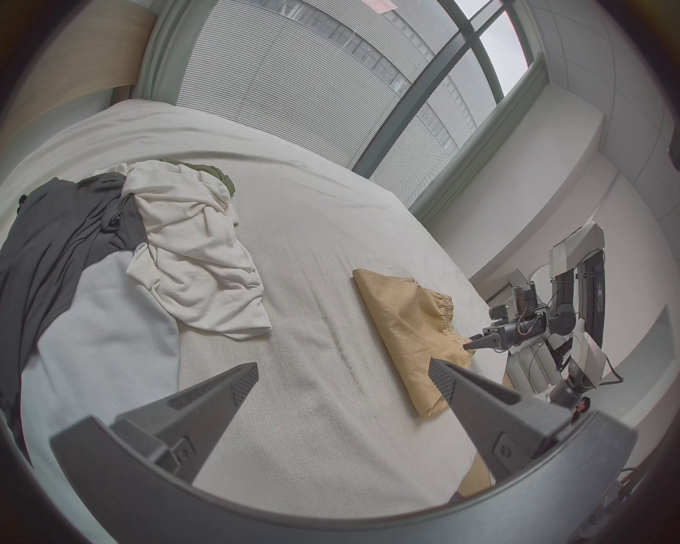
1. Roughly how far is point x=215, y=231 from point x=494, y=191 in the actual scene (centimetres)?
Around 221.8 cm.
2. Tell me if point x=269, y=219 is nearer to the camera than 20 cm.
No
3. How far into the scene is point x=382, y=228, counting from the camera (centimetres)?
Depth: 63.9 cm.
4. Between point x=315, y=279 and point x=317, y=192, which is nearer the lens?
Point x=315, y=279, by the look of it.
